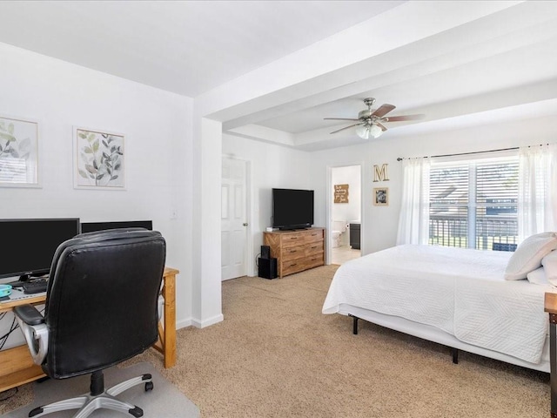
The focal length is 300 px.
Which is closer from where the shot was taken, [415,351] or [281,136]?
[415,351]

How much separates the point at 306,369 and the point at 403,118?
2.87m

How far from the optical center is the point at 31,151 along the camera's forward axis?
7.39 feet

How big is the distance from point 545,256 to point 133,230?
280cm

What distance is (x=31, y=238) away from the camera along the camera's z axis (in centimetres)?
199

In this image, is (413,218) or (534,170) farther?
(413,218)

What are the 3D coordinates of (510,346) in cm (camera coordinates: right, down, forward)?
(158, 93, 203)

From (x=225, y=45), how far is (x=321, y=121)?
2.65 m

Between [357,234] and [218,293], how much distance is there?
5.59 meters

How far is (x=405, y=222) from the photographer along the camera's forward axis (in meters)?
4.85

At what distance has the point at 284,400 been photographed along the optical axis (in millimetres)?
1927

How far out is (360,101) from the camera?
12.0ft

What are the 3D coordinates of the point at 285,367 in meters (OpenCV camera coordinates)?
(0.06, 1.23, 2.32)

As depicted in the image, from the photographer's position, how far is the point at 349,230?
8406mm

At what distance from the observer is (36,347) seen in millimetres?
1500

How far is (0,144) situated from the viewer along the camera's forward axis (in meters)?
2.13

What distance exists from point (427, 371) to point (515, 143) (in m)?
3.43

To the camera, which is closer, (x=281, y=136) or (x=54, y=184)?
(x=54, y=184)

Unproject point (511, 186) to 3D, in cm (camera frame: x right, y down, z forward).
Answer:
(321, -31, 411)

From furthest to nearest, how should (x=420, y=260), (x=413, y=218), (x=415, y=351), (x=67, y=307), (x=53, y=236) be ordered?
(x=413, y=218), (x=420, y=260), (x=415, y=351), (x=53, y=236), (x=67, y=307)

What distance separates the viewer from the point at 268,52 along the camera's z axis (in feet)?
7.50

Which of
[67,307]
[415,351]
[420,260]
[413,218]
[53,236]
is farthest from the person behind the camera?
[413,218]

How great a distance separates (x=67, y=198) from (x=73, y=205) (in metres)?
0.08
